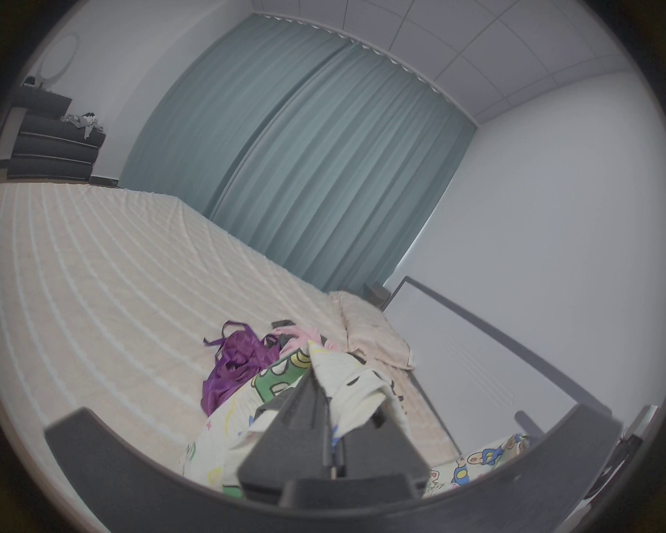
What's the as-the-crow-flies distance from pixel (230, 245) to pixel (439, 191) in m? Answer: 1.919
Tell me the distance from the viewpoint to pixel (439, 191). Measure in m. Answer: 1.577
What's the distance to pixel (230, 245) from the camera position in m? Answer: 1.042
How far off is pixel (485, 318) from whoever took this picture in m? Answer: 0.644
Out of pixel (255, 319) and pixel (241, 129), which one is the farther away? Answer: pixel (241, 129)
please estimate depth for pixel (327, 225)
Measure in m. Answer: 1.543
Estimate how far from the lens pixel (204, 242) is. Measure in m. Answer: 0.839
